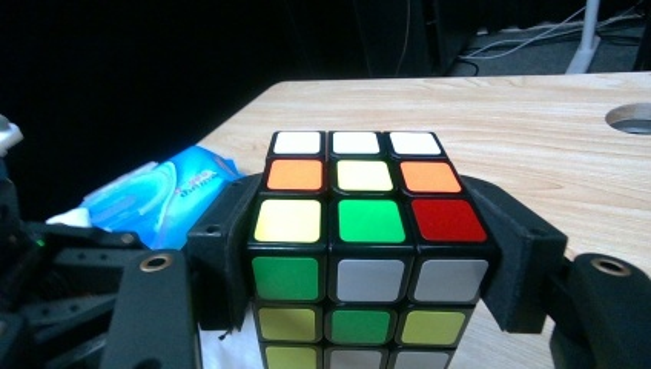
Judging from the image, how far is the blue wipes pack at x=157, y=197 from pixel x=442, y=76 in centimetres?
161.1 cm
Who is nearer to the camera, the blue wipes pack at x=157, y=197 or pixel x=31, y=269?
pixel x=31, y=269
How far from pixel x=287, y=39 is pixel x=505, y=146 in centimetres?
130.2 cm
If I'm looking through this camera, how far away is pixel x=430, y=189 in centimetres?
8.7 cm
How far is pixel x=442, y=76 from me, looking through this camera in centimetres?
163.5 cm
Pixel x=604, y=54 closer than 62 cm to the lens?
no
is pixel x=505, y=146 further away than 60 cm from cam
no
